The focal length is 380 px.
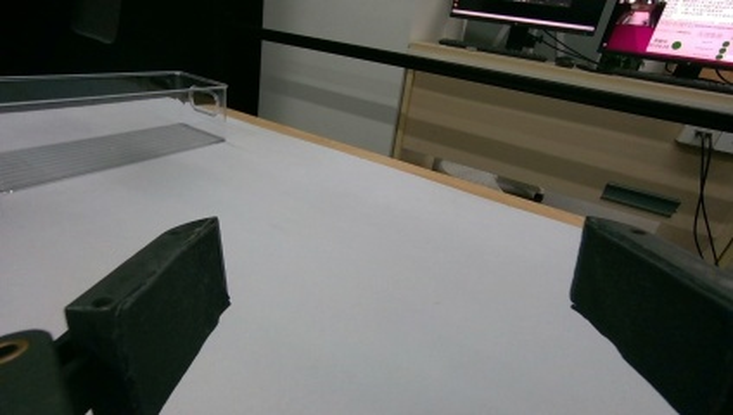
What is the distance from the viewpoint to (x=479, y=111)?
1431 mm

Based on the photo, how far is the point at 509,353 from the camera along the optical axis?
0.233m

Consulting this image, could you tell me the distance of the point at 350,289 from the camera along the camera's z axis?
267 mm

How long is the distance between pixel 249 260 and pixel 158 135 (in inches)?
9.25

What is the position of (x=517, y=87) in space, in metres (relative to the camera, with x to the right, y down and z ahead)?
(0.420, -0.332, 1.036)

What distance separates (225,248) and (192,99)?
0.775 ft

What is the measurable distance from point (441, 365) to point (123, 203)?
296 millimetres

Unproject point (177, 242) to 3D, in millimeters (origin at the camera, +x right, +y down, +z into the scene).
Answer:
(-39, 7, 78)

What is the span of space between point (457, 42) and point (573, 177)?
723 mm

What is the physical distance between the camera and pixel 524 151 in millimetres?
1404

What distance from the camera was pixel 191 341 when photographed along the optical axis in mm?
78

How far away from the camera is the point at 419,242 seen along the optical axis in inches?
13.29

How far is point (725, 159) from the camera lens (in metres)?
1.126

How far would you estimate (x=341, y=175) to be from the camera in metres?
0.457

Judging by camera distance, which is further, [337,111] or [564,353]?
[337,111]

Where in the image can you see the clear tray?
(111, 104)

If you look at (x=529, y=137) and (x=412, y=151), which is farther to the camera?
(x=412, y=151)

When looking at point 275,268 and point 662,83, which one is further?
point 662,83
